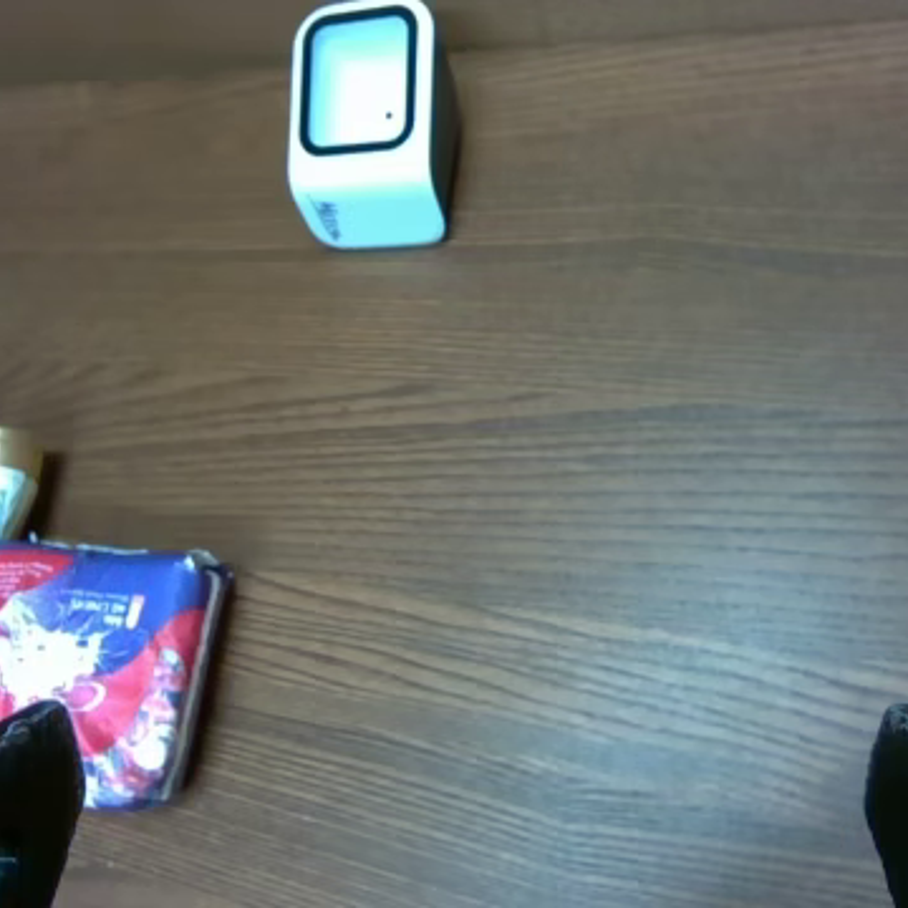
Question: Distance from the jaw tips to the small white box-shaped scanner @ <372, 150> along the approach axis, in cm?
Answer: 42.2 centimeters

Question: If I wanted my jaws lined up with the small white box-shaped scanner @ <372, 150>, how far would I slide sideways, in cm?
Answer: left: 5.8 centimeters

